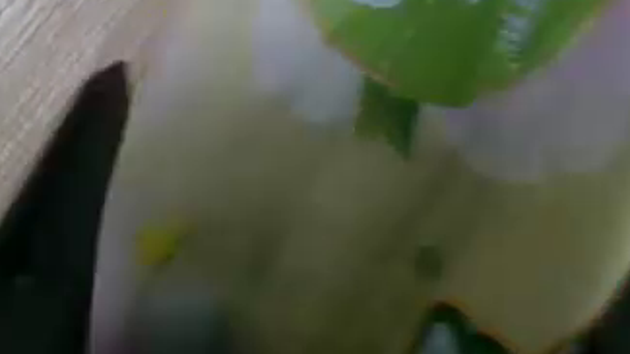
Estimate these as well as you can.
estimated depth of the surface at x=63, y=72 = 7.5 inches.
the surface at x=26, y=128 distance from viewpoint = 7.5 inches.
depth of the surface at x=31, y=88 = 7.4 inches.
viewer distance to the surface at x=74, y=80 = 7.5 inches.
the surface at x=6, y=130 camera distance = 7.4 inches.
